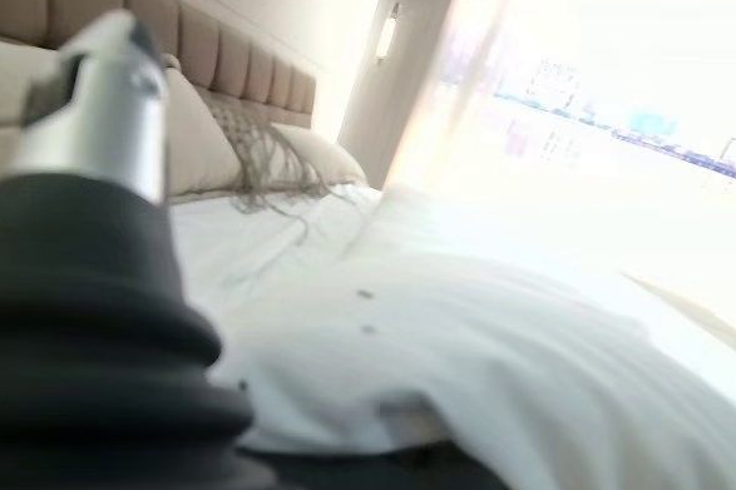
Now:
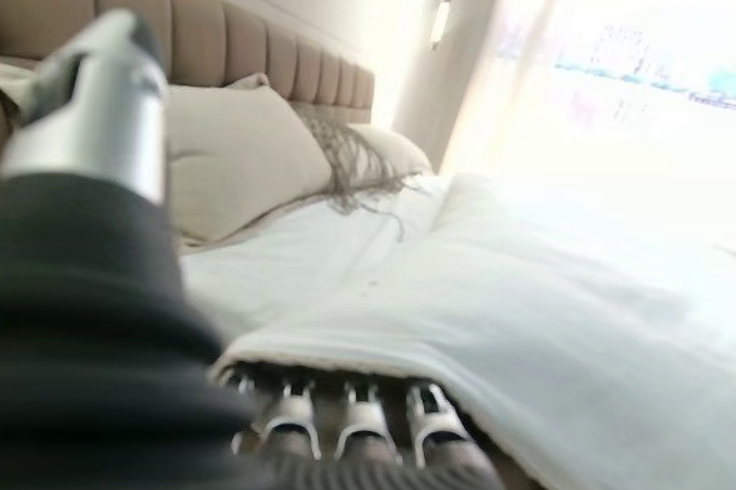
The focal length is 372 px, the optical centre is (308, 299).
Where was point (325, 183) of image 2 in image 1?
[230, 179]
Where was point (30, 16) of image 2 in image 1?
out of view
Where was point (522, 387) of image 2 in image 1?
out of view
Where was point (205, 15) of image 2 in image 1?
out of view
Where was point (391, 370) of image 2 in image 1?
out of view
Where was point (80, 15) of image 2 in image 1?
out of view
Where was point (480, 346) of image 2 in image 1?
out of view
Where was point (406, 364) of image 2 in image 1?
out of view
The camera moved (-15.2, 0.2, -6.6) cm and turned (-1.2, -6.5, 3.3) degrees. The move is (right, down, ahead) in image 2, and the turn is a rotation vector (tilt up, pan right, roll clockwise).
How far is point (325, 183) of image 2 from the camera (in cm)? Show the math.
Same point in image 1: (230, 179)
Lens distortion: small
Without the rotation = (230, 179) rotated by (1.2, 6.5, -3.3) degrees = (266, 176)
Shift in x = 266 - 325 = -59 px
Pixels from centre = 266 - 308 = -42 px
Depth = (focal length * move right - pixels from centre * move ahead) / shift = (372 * (-15.2) - (-42) * (-6.6)) / (-59) = (-5654.4 - 277.2) / (-59) = -5931.6 / (-59) = 100.5 cm
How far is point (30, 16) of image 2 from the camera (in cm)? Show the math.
Same point in image 1: out of view, so can't triangulate
Depth by eye ≈ 59.2 cm
